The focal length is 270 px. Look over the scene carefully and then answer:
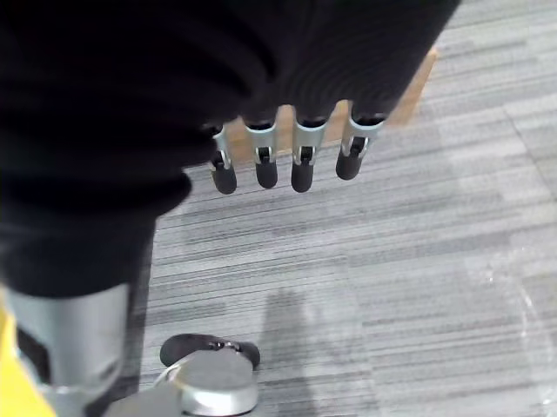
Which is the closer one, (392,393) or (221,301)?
(392,393)

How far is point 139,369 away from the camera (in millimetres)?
584

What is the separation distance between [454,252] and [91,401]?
0.628 meters

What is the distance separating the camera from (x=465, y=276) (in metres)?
0.536

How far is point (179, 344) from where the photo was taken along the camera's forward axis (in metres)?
0.509

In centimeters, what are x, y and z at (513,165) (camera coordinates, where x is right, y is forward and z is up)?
(53.4, 59.1, 12.2)

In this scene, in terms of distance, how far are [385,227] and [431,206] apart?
0.347ft

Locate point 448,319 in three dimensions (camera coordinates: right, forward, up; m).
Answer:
(0.341, 0.515, -0.181)

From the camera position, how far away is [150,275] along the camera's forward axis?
2.184ft

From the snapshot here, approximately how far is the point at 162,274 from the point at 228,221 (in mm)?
202

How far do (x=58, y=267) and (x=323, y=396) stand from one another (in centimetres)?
55.1

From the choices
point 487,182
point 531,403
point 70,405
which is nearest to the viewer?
point 70,405

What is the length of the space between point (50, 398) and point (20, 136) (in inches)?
4.87

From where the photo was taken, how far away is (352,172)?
0.591 feet

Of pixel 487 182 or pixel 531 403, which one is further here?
pixel 487 182

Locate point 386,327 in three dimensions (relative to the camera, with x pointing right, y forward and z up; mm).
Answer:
(232, 529, -203)

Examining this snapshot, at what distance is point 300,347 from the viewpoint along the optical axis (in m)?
0.546

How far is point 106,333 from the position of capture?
0.112 m

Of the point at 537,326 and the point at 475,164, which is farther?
the point at 475,164

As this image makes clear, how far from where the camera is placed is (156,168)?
66 mm

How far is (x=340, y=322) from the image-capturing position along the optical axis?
1.799 feet

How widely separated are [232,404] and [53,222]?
0.786ft

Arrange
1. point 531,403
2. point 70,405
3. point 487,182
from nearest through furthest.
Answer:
point 70,405 → point 531,403 → point 487,182
